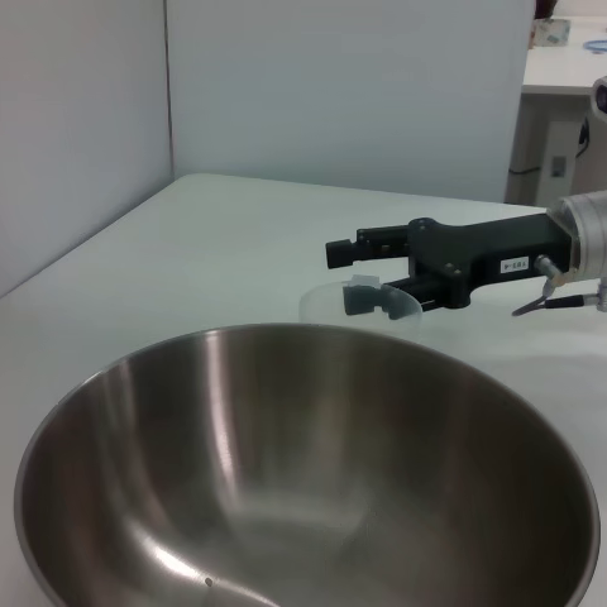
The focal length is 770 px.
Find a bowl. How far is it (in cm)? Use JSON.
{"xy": [309, 469], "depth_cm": 40.5}
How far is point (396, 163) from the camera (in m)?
0.89
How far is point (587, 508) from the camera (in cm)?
28.5
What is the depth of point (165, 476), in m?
0.38
